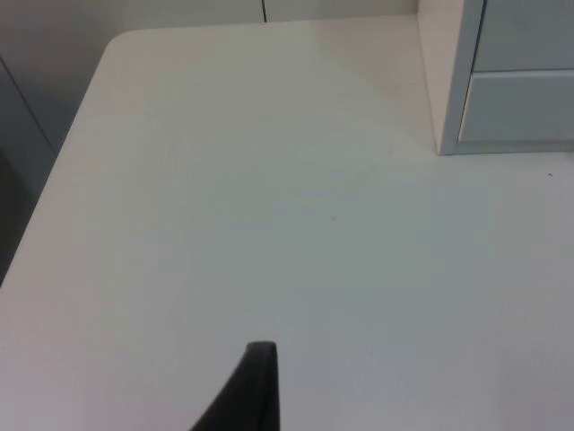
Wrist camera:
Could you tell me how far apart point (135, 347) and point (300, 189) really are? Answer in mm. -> about 212 millimeters
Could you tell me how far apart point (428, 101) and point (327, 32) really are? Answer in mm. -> about 185 millimeters
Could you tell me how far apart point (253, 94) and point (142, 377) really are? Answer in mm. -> about 354 millimeters
